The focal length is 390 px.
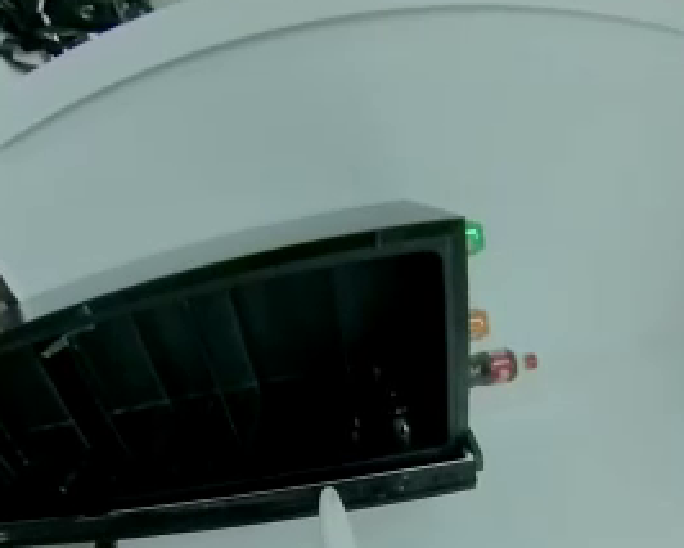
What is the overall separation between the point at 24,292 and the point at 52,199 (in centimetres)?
24.9

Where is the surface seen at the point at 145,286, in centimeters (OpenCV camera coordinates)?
(-24.4, 0.5, 46.8)

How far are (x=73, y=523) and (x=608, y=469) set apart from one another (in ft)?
3.86

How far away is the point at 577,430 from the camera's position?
2.784ft

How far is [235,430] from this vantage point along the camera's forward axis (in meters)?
0.69

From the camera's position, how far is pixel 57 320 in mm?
467

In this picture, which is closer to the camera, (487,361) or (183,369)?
(487,361)

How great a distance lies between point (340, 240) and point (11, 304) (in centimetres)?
86.7

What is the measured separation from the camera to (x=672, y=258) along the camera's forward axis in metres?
0.84

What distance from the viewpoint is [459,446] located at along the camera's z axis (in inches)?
21.63

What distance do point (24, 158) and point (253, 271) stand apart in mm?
617

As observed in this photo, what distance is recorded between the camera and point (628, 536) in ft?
1.97

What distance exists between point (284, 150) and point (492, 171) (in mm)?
391

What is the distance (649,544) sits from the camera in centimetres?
57.3

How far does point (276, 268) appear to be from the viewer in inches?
18.63

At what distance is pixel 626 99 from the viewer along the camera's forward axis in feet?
2.36

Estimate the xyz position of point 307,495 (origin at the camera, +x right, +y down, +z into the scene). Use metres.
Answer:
(-0.055, 0.330, 0.520)

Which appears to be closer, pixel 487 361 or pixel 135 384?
pixel 487 361

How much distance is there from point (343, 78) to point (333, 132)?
0.312 ft

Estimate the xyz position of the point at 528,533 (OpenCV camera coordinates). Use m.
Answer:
(0.422, 0.537, 0.665)
